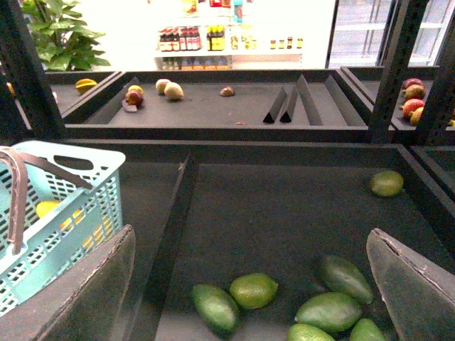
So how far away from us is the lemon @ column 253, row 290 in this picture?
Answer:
About 19.0 in from the camera.
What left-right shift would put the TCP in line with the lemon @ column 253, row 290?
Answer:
About 1.4 in to the right.
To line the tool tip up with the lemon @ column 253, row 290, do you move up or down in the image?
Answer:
It has to go down to point at the lemon @ column 253, row 290.
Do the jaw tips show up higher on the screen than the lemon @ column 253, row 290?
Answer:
Yes.
